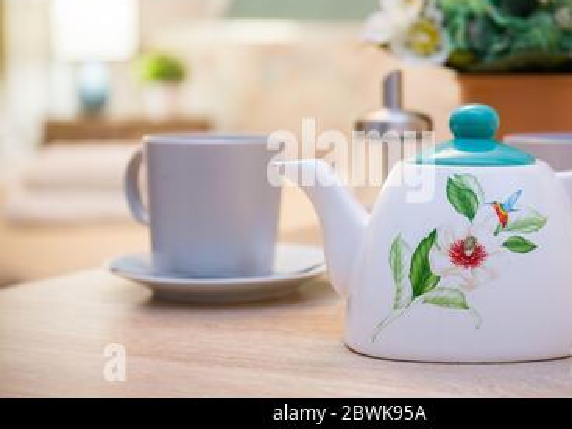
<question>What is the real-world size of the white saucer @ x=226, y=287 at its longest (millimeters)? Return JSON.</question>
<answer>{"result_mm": 146}</answer>
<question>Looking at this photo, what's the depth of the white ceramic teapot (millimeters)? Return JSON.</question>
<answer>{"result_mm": 951}</answer>
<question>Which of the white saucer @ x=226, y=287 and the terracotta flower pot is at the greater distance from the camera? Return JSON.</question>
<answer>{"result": "terracotta flower pot"}</answer>
